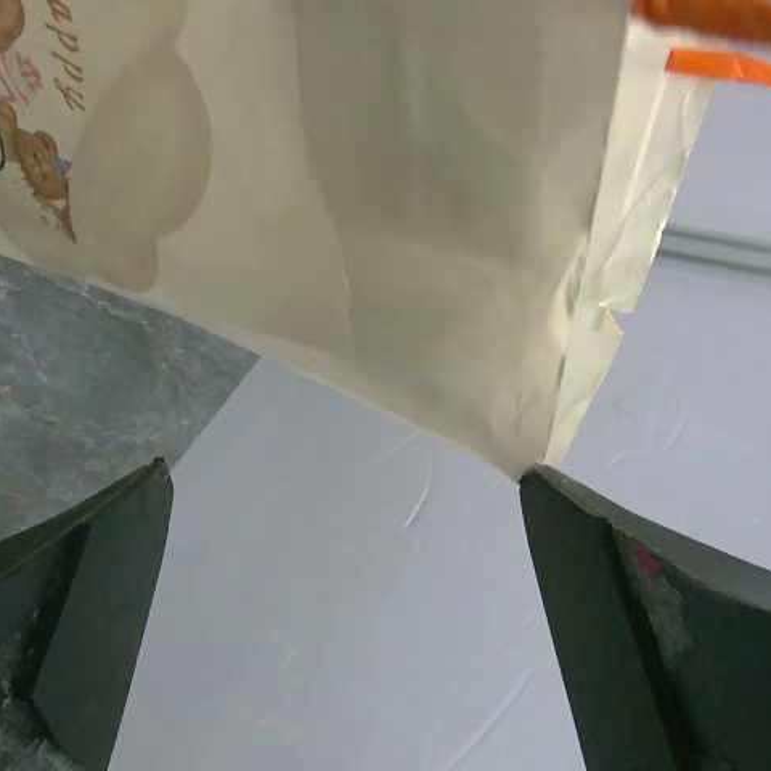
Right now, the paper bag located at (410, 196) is 8 cm from the gripper tips.
